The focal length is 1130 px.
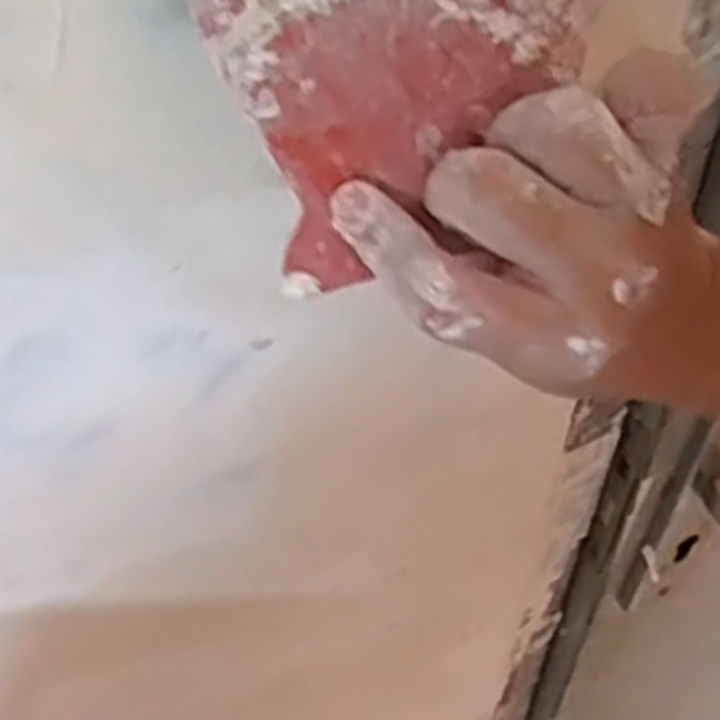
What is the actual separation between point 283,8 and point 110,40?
0.176 feet

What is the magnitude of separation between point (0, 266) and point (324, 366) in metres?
0.148

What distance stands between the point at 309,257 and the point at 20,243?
0.104m

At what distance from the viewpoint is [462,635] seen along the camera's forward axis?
73.2cm

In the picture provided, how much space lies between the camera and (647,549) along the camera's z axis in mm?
672

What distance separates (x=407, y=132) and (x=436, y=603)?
0.420 m

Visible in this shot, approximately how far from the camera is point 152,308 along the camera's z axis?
1.315ft

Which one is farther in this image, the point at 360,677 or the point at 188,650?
the point at 360,677

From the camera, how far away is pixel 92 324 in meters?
0.396

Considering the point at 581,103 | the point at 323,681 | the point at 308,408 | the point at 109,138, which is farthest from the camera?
the point at 323,681

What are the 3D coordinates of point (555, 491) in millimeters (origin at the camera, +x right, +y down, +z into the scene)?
(109, 73, 634)

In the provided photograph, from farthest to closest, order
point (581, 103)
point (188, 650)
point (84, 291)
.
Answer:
point (188, 650) > point (84, 291) > point (581, 103)

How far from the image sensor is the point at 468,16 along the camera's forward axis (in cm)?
31.8

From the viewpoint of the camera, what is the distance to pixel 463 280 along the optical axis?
0.292 meters

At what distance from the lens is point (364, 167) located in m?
0.314

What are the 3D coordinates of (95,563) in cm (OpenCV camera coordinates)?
(-11.7, 9.0, 50.8)

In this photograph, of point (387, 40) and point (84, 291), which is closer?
point (387, 40)

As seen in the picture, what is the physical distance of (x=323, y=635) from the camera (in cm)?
65.6

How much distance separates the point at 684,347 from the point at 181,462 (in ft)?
0.717

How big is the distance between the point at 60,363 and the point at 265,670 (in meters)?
0.310

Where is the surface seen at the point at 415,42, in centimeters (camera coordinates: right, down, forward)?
(1.5, -8.9, 31.3)

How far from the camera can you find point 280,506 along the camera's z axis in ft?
1.766

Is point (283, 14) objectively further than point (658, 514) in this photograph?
No
